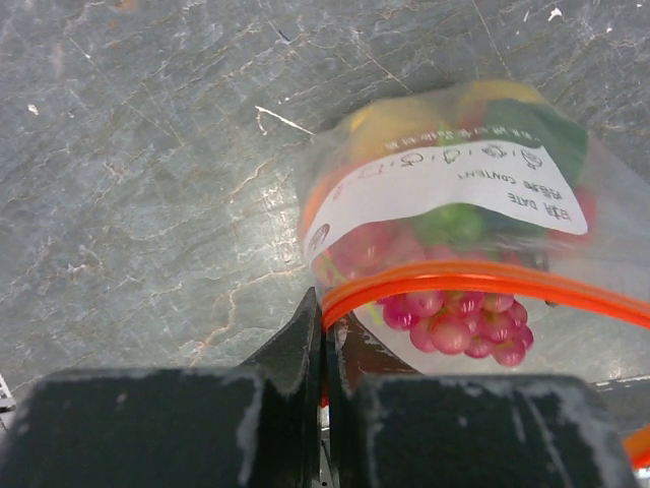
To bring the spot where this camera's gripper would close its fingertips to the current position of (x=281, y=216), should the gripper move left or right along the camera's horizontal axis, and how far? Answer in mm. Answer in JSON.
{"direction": "left", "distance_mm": 43}

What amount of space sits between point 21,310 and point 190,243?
197 mm

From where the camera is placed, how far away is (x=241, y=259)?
37.8 centimetres

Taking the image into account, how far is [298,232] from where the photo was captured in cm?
36.9

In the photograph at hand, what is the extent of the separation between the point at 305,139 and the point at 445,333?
250 millimetres

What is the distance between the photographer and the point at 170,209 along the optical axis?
1.207 feet

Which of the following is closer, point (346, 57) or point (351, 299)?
point (351, 299)

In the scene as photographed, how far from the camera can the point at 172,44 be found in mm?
330

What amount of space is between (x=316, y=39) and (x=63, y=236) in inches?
11.78

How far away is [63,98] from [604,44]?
1.510ft

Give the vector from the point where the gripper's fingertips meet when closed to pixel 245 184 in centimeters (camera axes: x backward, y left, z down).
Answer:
(-21.0, 7.5, -7.2)

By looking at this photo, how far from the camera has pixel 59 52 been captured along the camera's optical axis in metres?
0.335

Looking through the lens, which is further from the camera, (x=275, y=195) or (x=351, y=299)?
(x=275, y=195)

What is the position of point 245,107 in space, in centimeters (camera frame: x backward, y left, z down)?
(-34.1, 7.4, -11.7)

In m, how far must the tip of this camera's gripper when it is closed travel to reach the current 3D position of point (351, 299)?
0.069

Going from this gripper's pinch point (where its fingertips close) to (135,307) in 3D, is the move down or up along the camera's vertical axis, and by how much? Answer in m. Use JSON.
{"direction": "down", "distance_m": 0.045}

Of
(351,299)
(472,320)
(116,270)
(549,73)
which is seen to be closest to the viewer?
(351,299)

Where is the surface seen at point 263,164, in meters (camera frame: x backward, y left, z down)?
(-0.354, 0.060, -0.070)

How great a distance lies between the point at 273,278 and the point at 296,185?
0.301 ft

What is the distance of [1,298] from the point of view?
39.9 cm

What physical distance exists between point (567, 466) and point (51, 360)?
1.673 ft

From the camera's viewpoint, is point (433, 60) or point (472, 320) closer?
point (472, 320)

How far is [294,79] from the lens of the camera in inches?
13.15

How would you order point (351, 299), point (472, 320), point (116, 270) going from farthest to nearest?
1. point (116, 270)
2. point (472, 320)
3. point (351, 299)

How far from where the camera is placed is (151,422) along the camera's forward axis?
3.1 cm

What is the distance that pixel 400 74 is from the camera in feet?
1.084

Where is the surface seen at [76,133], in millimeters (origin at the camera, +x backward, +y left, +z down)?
(-352, 229, -98)
